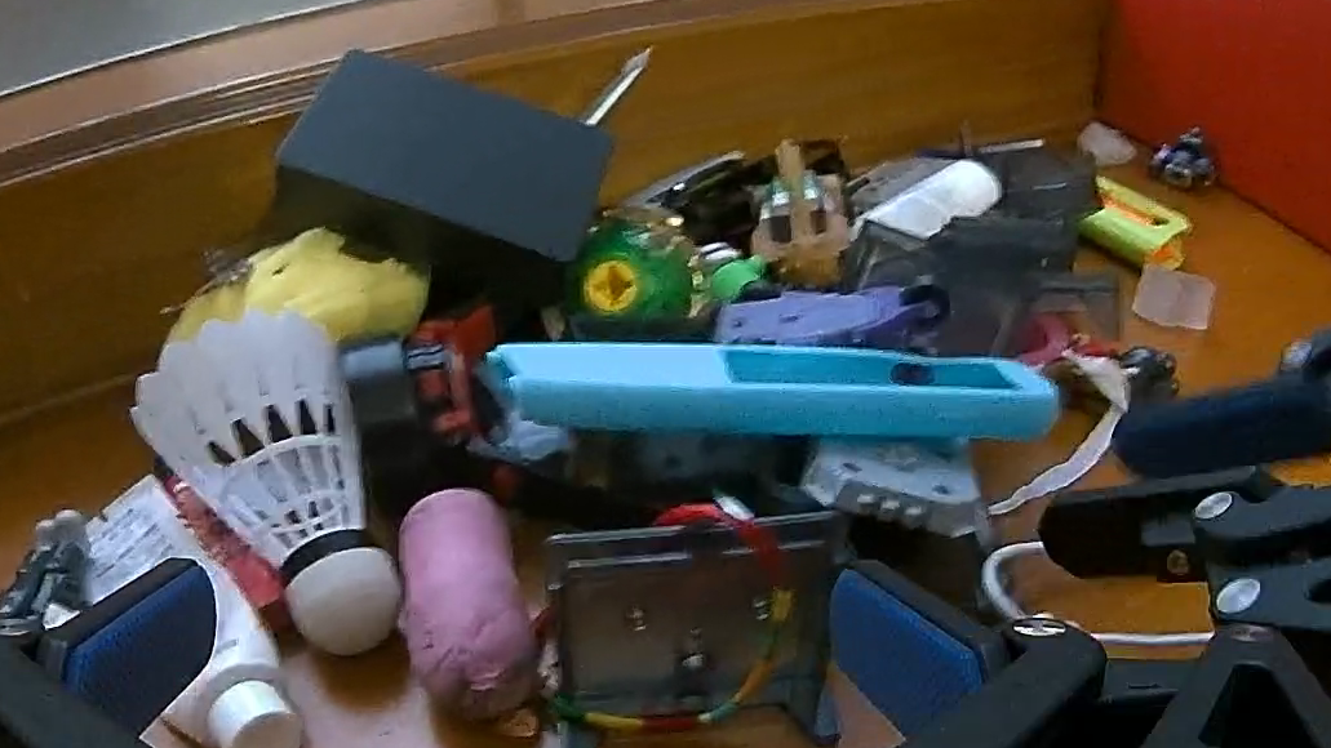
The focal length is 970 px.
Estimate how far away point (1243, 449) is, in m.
0.15
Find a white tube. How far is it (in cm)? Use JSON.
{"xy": [236, 681], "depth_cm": 19.9}
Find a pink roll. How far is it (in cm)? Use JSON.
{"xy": [462, 604], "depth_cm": 20.8}
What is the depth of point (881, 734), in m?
0.20
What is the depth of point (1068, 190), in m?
0.37
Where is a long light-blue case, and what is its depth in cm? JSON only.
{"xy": [779, 403], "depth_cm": 23.3}
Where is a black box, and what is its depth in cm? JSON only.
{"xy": [443, 164], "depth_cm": 28.7}
